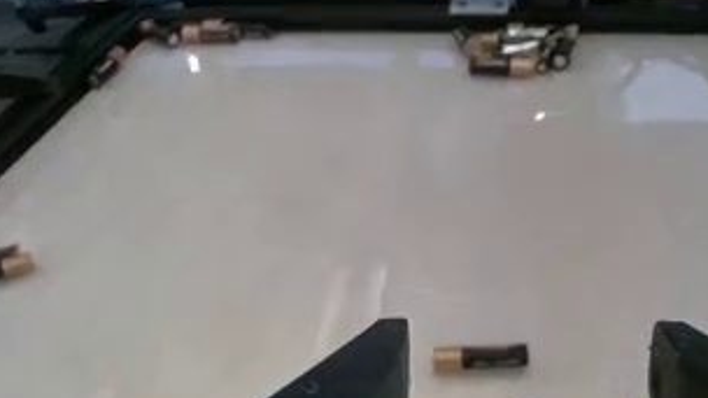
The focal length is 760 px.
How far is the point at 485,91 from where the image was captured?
55.5 centimetres

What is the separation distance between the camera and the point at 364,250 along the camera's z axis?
1.369ft

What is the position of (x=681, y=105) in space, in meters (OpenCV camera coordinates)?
(0.230, -0.066, 0.510)

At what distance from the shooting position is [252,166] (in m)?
0.503

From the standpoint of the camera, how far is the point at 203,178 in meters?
0.497

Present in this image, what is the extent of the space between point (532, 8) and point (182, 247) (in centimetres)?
36.7

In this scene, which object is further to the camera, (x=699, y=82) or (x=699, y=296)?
(x=699, y=82)

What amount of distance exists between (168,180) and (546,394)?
28.6 centimetres

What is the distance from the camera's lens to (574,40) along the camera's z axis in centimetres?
59.9

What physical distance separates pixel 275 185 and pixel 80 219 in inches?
4.60

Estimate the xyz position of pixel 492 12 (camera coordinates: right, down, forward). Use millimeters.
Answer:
(118, -157, 633)

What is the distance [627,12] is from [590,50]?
0.055 m

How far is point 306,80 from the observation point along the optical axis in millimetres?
601

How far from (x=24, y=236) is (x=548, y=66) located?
38.2 cm

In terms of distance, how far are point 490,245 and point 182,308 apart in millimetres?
164

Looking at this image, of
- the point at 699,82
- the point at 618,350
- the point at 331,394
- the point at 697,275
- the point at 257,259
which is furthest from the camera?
the point at 699,82

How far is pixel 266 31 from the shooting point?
68.7cm

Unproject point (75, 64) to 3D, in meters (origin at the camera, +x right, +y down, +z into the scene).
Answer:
(-0.217, -0.106, 0.626)

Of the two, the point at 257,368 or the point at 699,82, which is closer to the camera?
the point at 257,368

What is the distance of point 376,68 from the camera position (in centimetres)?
60.6

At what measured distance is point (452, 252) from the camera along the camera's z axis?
40.7 centimetres

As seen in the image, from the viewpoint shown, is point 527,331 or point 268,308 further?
point 268,308

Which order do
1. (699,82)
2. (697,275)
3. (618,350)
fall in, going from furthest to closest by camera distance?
(699,82) → (697,275) → (618,350)
